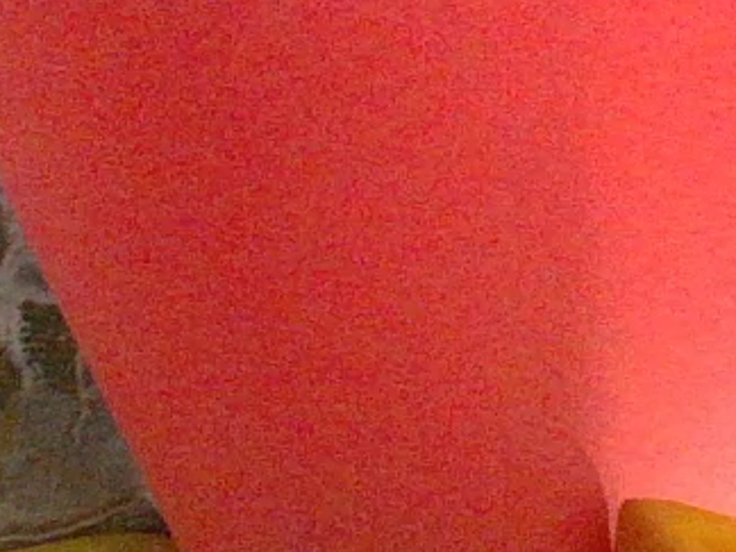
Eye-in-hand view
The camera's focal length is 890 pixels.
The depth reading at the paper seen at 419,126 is 74 millimeters.
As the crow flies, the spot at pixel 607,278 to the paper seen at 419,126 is 27 millimeters.
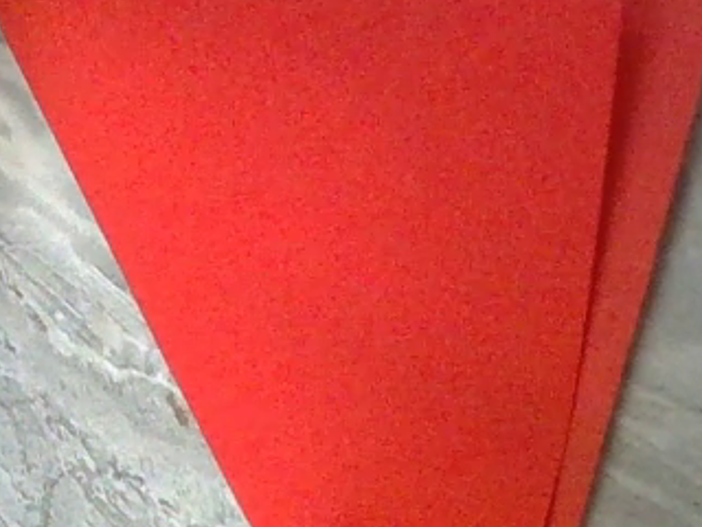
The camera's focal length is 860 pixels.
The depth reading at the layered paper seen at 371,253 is 78 millimeters.
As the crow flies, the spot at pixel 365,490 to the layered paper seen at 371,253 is 25 millimeters.
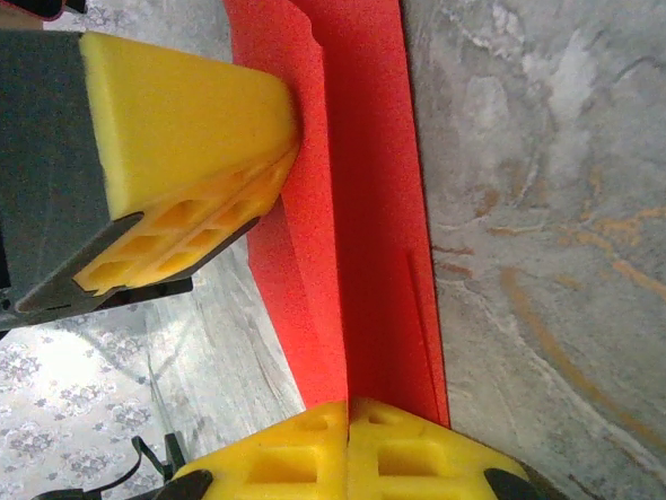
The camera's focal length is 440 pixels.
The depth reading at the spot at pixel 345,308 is 93 millimeters.
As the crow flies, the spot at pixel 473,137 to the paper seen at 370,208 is 27 millimeters.
